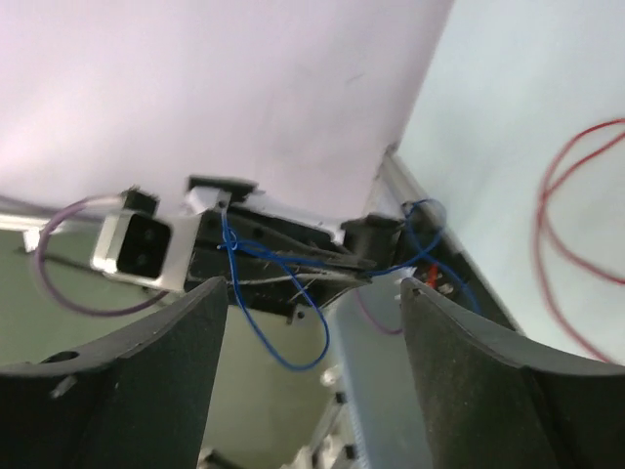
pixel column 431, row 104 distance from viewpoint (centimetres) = 67
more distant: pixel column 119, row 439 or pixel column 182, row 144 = pixel column 182, row 144
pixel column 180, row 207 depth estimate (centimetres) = 85
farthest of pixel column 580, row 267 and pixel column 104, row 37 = pixel column 104, row 37
